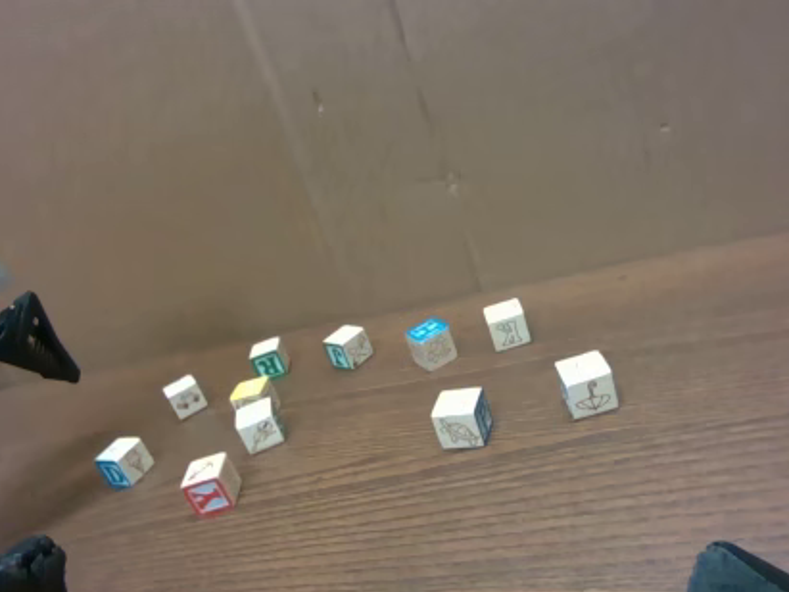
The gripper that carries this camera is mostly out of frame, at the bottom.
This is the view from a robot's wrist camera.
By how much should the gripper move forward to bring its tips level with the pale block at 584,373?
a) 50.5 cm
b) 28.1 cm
b
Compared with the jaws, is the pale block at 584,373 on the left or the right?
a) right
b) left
a
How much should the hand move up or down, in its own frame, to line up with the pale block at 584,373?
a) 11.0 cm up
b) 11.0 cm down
b
